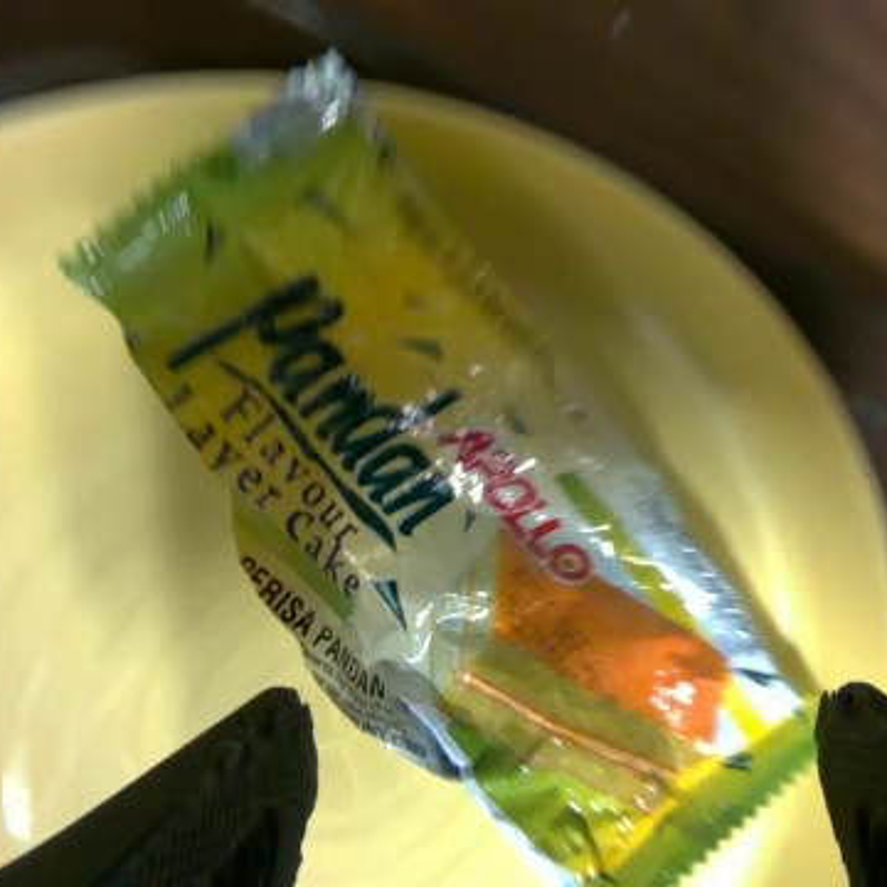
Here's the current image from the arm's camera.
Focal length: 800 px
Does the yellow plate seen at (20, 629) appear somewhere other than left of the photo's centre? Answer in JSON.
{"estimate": "no"}
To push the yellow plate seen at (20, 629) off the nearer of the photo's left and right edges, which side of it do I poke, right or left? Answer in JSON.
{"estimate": "right"}
